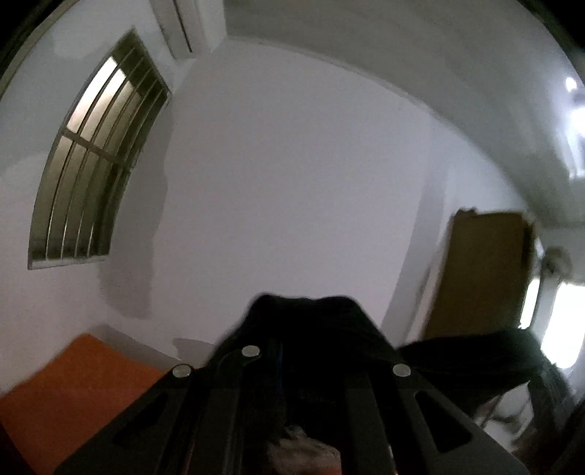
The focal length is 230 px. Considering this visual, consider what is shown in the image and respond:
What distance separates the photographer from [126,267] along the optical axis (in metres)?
0.809

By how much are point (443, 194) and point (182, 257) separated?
1342mm

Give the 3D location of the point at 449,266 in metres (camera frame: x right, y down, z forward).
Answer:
(0.836, 0.117, 0.984)

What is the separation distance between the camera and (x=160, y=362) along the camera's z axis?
2.722 feet

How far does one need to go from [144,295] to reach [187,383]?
1.017 metres

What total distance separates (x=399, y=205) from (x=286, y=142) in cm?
59.0

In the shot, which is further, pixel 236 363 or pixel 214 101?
pixel 214 101

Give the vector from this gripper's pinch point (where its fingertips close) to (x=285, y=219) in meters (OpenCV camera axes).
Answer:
(-0.024, -0.133, 0.759)

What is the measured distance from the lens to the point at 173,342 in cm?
88.0

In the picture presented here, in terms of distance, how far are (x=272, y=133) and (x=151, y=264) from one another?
29.71 inches

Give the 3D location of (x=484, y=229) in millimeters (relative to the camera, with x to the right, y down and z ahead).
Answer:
(967, -74, 821)

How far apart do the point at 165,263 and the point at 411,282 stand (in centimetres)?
115.0

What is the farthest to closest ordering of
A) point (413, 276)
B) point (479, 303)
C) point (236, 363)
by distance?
point (413, 276), point (479, 303), point (236, 363)

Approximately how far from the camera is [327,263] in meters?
0.928

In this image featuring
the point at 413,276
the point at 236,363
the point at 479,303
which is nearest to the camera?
the point at 236,363

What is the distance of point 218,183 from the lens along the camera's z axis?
2.751ft

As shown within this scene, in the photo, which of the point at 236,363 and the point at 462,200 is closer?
the point at 236,363

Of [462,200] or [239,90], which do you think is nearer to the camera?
[239,90]

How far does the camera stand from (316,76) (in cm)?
86.0

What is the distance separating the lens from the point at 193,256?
857 millimetres

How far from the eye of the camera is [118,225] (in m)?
0.782

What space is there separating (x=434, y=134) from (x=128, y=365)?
1.956 m

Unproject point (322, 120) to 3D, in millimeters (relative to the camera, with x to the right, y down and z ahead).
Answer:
(133, -544, 876)

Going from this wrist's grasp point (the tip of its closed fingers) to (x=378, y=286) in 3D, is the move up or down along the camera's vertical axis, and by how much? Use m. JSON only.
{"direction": "down", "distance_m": 0.160}

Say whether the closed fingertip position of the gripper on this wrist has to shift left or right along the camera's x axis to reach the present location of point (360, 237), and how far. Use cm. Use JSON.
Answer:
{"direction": "right", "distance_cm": 29.6}

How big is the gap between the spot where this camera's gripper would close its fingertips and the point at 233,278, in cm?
80.0

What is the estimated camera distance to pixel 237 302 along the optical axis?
2.949 ft
